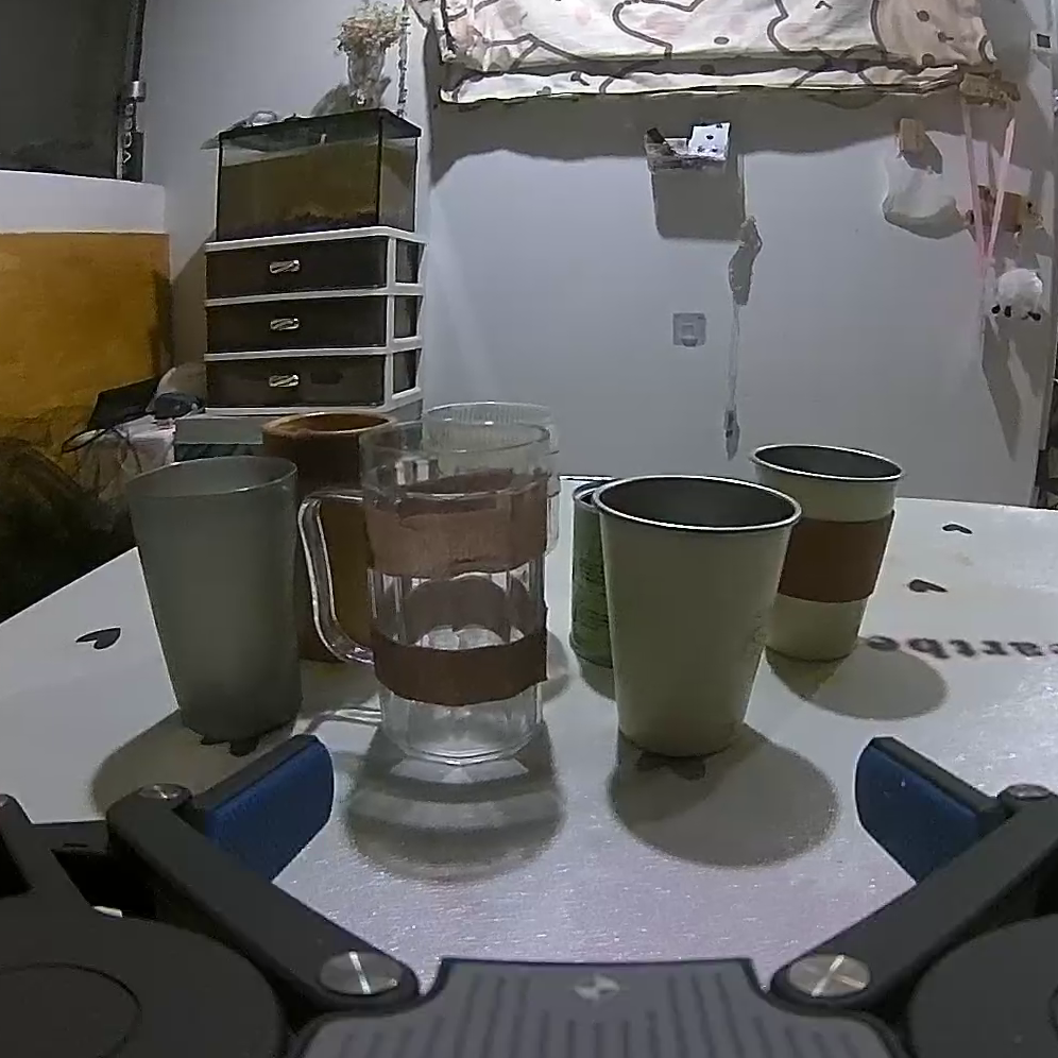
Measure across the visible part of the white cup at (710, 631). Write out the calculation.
True span ≈ 12.1 cm
Edges: (692, 476), (725, 746)
Span in pixels = sqrt((725 - 692)^2 + (746 - 476)^2) = 272 px
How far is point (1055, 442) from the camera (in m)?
1.36
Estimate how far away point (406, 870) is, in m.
0.25
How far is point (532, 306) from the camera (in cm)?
133.2
